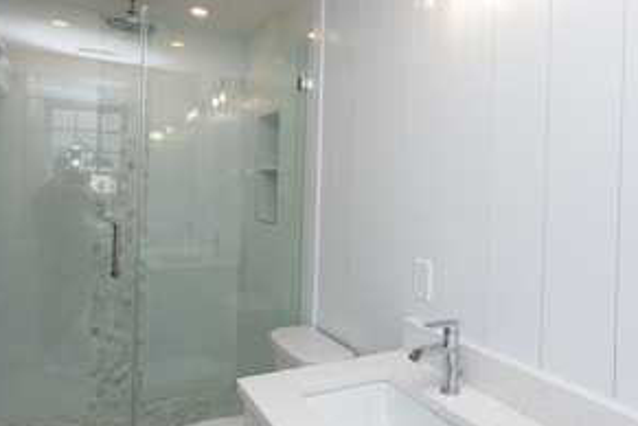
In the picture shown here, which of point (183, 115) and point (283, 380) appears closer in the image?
point (283, 380)

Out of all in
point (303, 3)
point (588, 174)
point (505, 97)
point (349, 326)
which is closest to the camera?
point (588, 174)

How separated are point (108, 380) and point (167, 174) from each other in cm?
110

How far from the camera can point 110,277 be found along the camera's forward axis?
261 cm

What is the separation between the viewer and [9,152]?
2561mm

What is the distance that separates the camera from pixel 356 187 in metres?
1.83

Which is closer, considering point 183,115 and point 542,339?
point 542,339

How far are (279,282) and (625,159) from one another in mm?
1890

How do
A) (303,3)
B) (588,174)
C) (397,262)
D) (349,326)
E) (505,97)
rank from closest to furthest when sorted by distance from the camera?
(588,174)
(505,97)
(397,262)
(349,326)
(303,3)

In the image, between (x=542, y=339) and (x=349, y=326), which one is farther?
(x=349, y=326)

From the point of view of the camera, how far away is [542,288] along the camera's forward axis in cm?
103

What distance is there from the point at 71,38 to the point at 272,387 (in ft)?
7.07

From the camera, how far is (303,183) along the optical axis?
2334 millimetres

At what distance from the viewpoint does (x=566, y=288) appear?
977mm

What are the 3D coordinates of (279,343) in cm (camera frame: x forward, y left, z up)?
(207, 15, -53)

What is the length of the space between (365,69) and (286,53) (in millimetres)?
853

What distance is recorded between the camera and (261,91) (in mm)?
2670

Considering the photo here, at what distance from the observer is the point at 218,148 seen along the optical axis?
108 inches

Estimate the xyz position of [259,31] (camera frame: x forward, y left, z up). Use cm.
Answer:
(272, 32, 105)

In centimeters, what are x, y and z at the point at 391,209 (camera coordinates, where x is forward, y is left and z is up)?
(160, -26, 2)

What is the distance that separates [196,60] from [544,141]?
210 cm

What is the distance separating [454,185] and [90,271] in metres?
2.14

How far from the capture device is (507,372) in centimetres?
111
